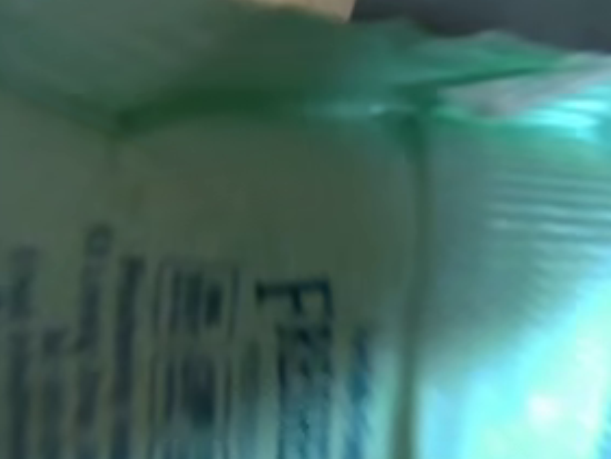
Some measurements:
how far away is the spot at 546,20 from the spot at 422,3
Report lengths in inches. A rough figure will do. around 1 inch
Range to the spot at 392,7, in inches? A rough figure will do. around 5 inches
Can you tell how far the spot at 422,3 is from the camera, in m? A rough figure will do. around 0.14 meters
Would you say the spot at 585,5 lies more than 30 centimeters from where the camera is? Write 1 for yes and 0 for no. 0
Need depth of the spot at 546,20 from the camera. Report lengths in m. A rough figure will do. around 0.14 meters
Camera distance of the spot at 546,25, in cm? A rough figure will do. around 14 centimeters
